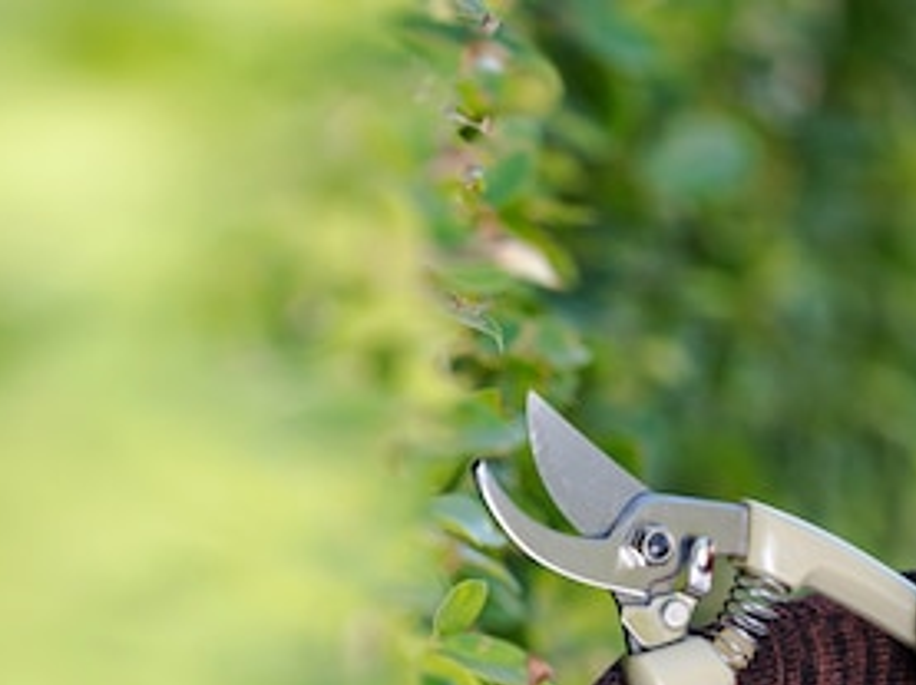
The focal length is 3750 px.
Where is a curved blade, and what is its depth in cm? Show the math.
Location: (557, 544)
Endpoints: (474, 481), (643, 597)
Apparent span = √((643 - 474)² + (597 - 481)²) = 205 px
Actual span ≈ 5.9 cm
Depth = focal length × actual span / apparent span = 3750 × 5.9 / 205 = 107.9 cm
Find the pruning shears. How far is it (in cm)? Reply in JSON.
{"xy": [686, 580], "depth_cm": 109.1}
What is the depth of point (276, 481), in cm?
76.5
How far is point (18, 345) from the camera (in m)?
0.704
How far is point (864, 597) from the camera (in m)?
1.139
